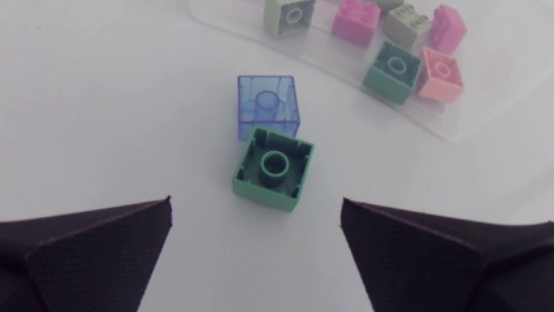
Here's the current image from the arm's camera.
I'm checking: the translucent blue plastic brick located at (271,107) further than 30 cm from the camera?
=> nope
I'm checking: the green plastic brick located at (275,172) further than 9 cm from the camera?
=> yep
I'm checking: the spot at pixel (243,224) further than 34 cm from the camera?
=> nope
I'm checking: the spot at pixel (164,118) further than 30 cm from the camera?
=> nope
